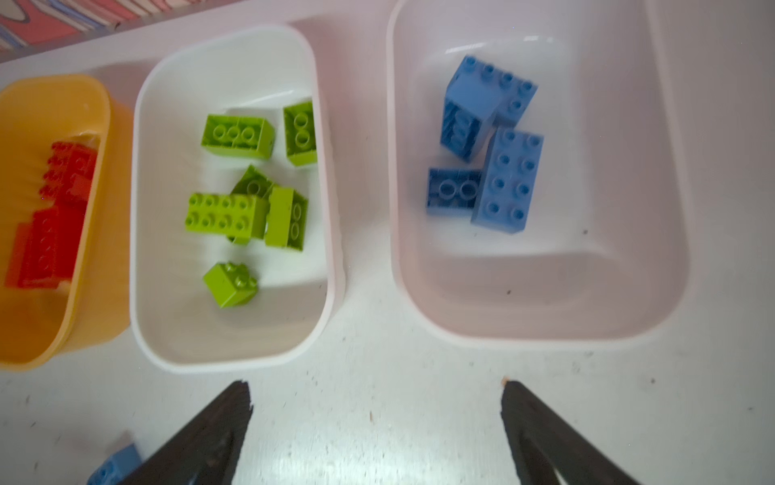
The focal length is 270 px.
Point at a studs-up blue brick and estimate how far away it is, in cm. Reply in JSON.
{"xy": [501, 207], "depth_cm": 18.3}
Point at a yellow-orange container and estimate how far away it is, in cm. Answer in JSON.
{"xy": [52, 108], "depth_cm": 28.9}
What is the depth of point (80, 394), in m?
0.28
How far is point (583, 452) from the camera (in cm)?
6.2
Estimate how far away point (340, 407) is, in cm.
23.0
